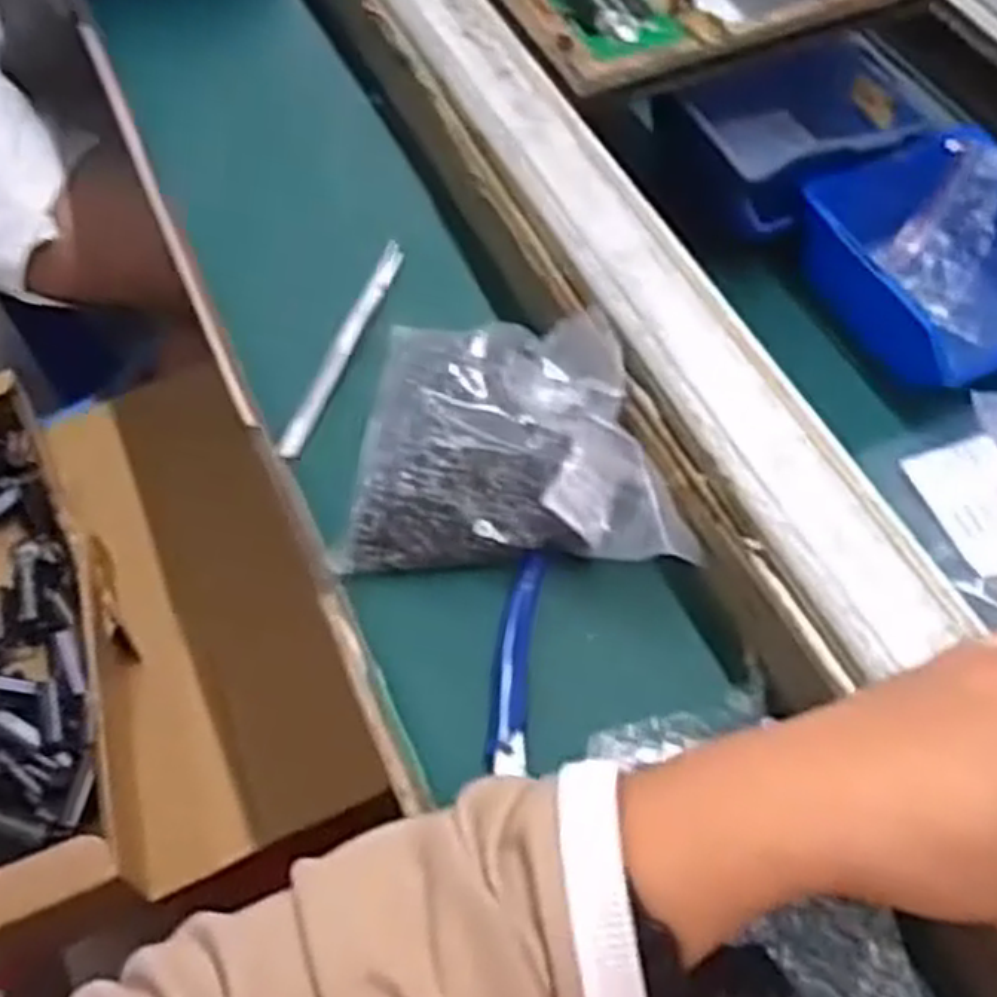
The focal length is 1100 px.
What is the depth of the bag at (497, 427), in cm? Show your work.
Opposite edges: (339, 553), (699, 553)
Physical size ≈ 14.9 cm
Size in pixels = 699 − 339 = 360 px
Distance = focal length × physical size / size in pixels = 1100 × 14.9 / 360 = 45.5 cm
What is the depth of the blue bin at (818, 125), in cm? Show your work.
Opposite edges: (677, 202), (893, 61)
Physical size ≈ 14.5 cm
Size in pixels = √((893 − 677)² + (202 − 61)²) = 258 px
Distance = focal length × physical size / size in pixels = 1100 × 14.5 / 258 = 61.8 cm
